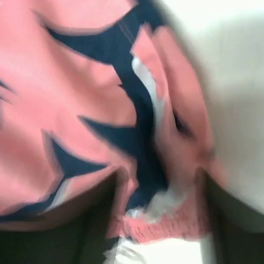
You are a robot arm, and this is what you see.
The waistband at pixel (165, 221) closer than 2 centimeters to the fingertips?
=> No.
